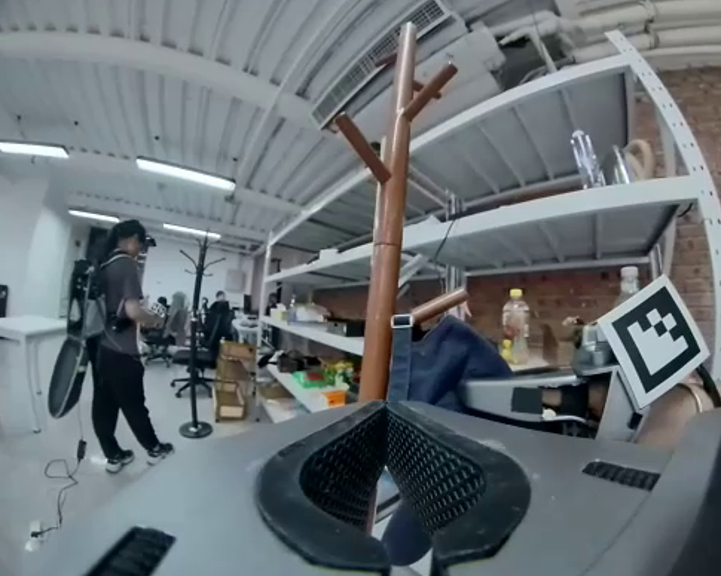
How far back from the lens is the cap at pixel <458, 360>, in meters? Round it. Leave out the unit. 0.19
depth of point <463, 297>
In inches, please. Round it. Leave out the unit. 9
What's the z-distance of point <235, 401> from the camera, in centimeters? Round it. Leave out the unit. 201
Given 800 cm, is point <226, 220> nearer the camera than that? yep
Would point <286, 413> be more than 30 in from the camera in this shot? yep
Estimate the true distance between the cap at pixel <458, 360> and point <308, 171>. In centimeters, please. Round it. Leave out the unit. 303
